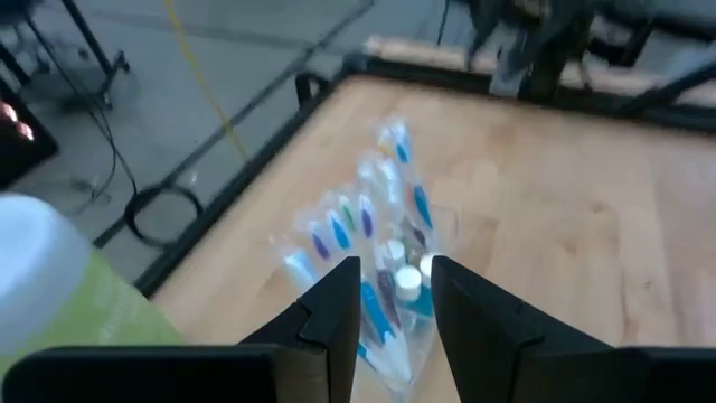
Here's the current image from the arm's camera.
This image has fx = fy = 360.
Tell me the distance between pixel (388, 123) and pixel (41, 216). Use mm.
It comes to 494 millimeters.
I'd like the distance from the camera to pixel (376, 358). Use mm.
I'd estimate 289 millimeters.
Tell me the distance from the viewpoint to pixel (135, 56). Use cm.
The depth is 285.2 centimeters.
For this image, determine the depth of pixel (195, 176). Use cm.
185.9 centimeters or so.
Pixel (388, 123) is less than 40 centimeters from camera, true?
no
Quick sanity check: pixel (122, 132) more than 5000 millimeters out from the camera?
no
